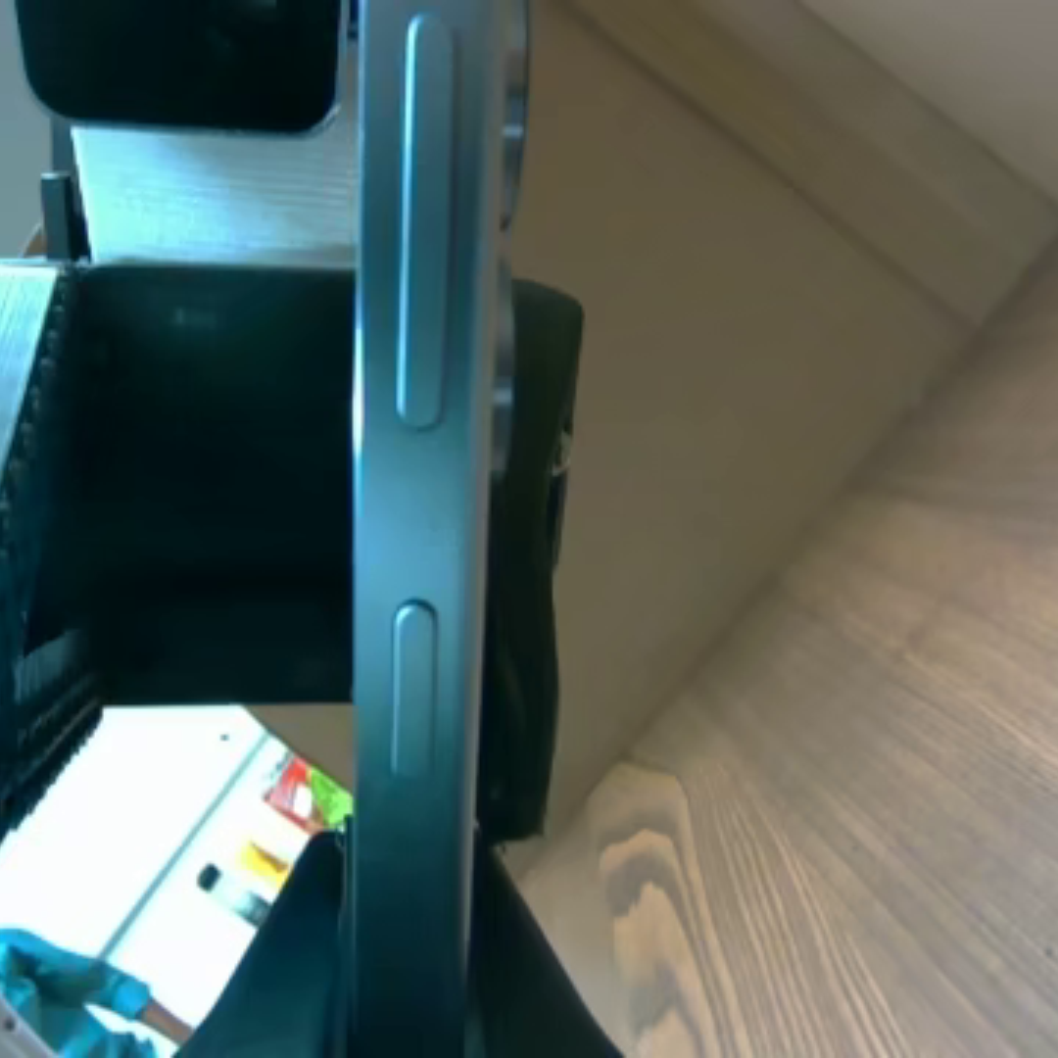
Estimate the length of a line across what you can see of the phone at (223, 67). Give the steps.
Real size ≈ 4.2 cm
Edges: (27, 67), (336, 67)
Size in pixels = 336 - 27 = 309 px
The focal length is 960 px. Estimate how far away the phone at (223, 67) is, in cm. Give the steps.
Depth = focal length × real size / size in pixels = 960 × 4.2 / 309 = 13.0 cm
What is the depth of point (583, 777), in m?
0.880
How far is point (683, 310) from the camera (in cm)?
80.6
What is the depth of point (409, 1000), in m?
0.064
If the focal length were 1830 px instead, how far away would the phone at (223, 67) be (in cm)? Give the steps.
Depth = focal length × real size / size in pixels = 1830 × 4.2 / 309 = 24.9 cm
